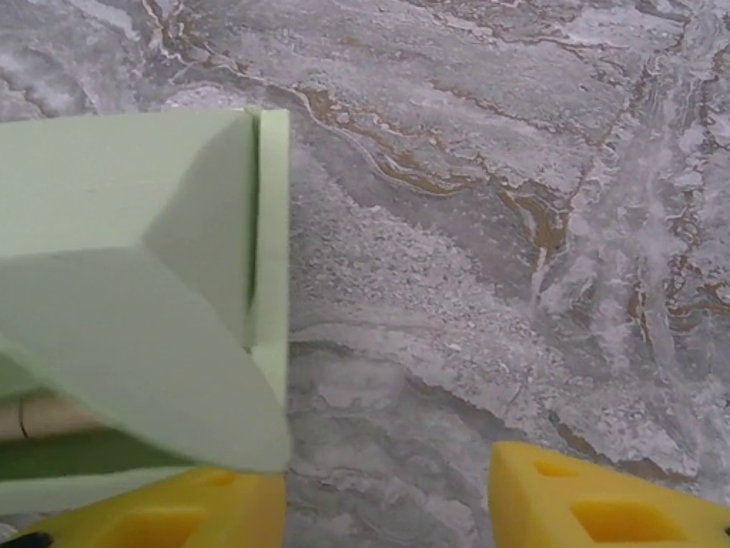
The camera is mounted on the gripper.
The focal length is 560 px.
Checking pixel (425, 83) against pixel (474, 527), the farther from the camera turns out to be pixel (425, 83).
Seen from the camera, pixel (692, 304) lies at a depth of 6.8 inches.
The distance of pixel (586, 490) from pixel (425, 83) is about 7.6 inches.
Between pixel (465, 103) and pixel (485, 346), the one lying at greater depth is pixel (465, 103).
Relative to pixel (586, 490), pixel (582, 294) is further back by 4.1 inches.
Taking depth into account, pixel (474, 527) and pixel (692, 304) are 3.9 inches apart.
